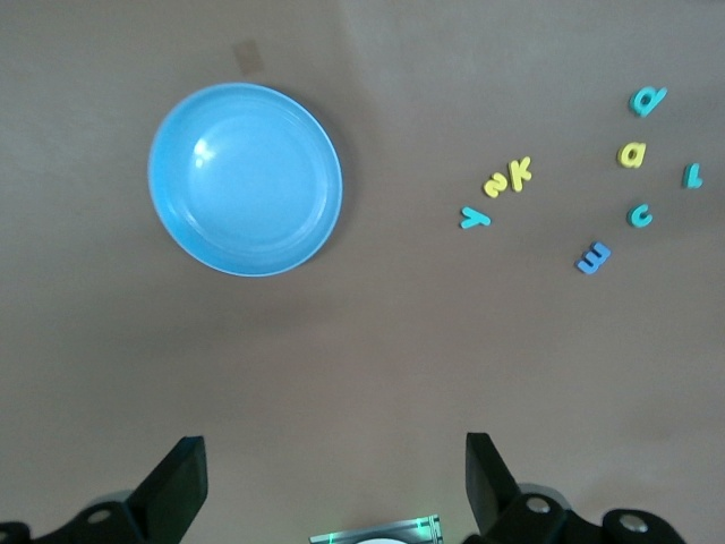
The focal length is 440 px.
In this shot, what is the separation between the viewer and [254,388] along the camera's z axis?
0.562 m

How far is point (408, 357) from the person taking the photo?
55.5cm

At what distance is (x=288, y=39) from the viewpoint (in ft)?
1.416

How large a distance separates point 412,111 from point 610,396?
45.2cm

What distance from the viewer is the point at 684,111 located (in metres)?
0.468

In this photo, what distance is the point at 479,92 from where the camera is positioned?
455 mm

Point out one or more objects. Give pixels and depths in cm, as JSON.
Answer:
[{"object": "blue plate", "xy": [246, 179], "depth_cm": 47.1}]

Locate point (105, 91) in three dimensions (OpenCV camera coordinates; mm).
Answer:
(-264, -188, 441)

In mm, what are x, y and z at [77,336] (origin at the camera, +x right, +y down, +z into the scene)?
(-351, 72, 529)

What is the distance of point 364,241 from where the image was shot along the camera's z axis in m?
0.503

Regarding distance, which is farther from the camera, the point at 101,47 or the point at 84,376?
the point at 84,376

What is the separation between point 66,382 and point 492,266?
1.799 feet

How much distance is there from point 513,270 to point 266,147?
314mm

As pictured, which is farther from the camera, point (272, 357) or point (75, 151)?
point (272, 357)

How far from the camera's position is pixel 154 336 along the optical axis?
53.3 centimetres

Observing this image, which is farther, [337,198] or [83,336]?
[83,336]

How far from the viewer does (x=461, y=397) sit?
578mm

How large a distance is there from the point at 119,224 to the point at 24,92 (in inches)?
6.01
